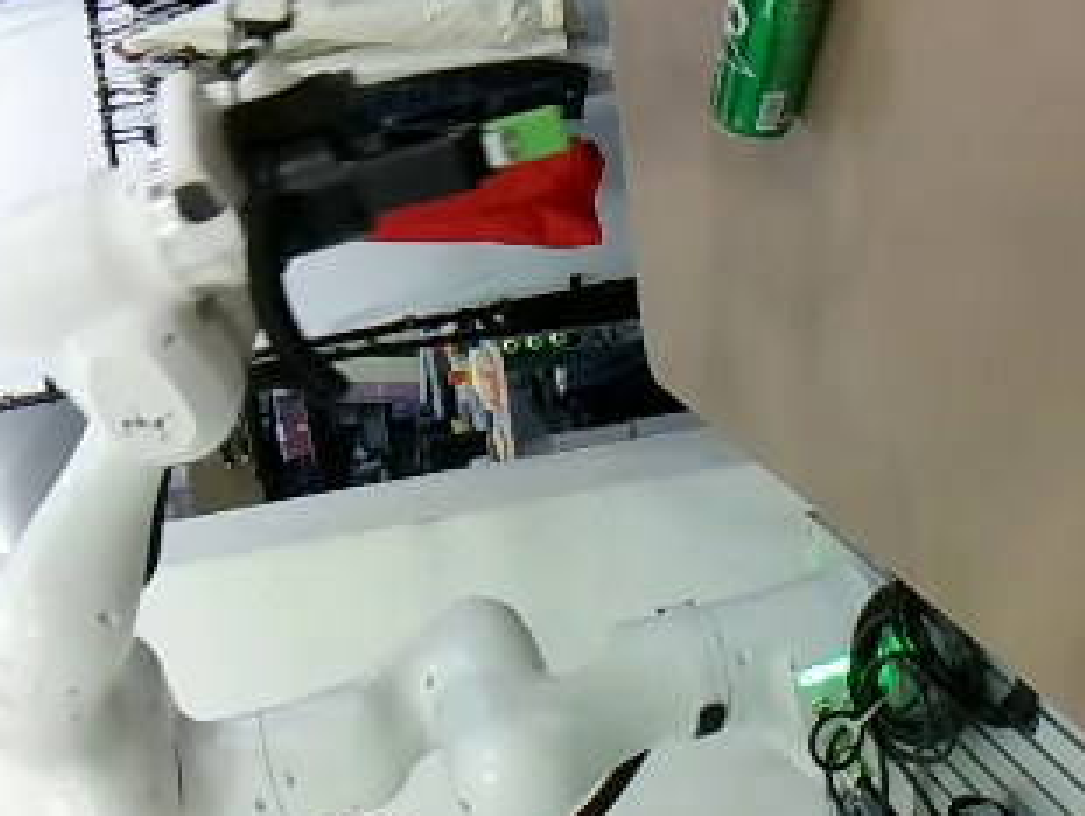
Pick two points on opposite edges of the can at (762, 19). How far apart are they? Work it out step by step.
Real size ~ 5.3 cm
Opposite edges: (724, 11), (820, 32)
Apparent size = sqrt((820 - 724)**2 + (32 - 11)**2) = 98 px
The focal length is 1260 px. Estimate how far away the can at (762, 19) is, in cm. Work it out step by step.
Depth = focal length * real size / apparent size = 1260 * 5.3 / 98 = 68.1 cm
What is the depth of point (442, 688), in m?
1.01
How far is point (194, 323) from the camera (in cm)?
65.2
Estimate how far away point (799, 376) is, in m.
0.80
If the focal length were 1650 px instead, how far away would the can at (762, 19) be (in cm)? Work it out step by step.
Depth = focal length * real size / apparent size = 1650 * 5.3 / 98 = 89.2 cm
